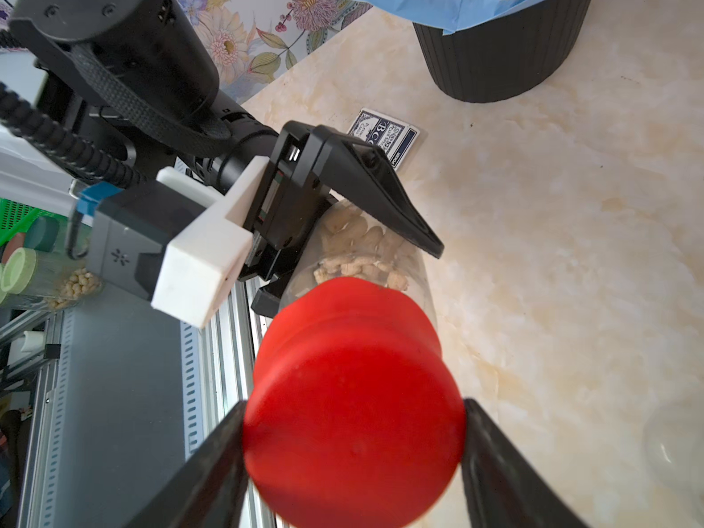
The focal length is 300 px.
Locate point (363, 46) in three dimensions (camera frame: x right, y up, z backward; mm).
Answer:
(19, 352, -505)

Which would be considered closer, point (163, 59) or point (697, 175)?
point (163, 59)

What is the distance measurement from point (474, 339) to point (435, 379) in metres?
0.276

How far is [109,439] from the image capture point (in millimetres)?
538

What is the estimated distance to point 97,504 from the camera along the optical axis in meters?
0.512

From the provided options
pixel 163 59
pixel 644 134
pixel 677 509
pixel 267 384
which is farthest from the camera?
pixel 644 134

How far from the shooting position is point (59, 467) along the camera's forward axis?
1.885 feet

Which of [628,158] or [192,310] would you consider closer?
[192,310]

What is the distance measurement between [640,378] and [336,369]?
1.074ft

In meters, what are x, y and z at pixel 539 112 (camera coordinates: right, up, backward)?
(0.228, 0.172, -0.355)

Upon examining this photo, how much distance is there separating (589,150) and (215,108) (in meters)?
0.375

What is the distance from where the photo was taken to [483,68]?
330mm

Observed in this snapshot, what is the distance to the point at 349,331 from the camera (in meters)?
0.081

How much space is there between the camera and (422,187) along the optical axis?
397 millimetres

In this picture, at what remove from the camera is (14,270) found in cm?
55.0

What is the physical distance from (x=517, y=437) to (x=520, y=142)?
0.303 m

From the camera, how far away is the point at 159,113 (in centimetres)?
13.9
